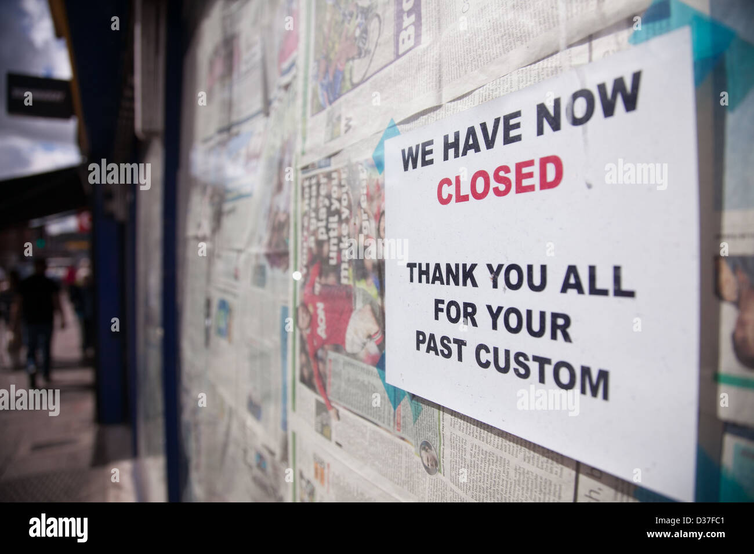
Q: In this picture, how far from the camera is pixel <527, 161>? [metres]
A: 0.278
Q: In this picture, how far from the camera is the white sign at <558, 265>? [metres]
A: 0.271
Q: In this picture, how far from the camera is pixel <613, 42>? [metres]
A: 0.260
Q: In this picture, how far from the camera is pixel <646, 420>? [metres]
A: 0.254
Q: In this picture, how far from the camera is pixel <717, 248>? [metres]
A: 0.244
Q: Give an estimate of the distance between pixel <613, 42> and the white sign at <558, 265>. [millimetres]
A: 124
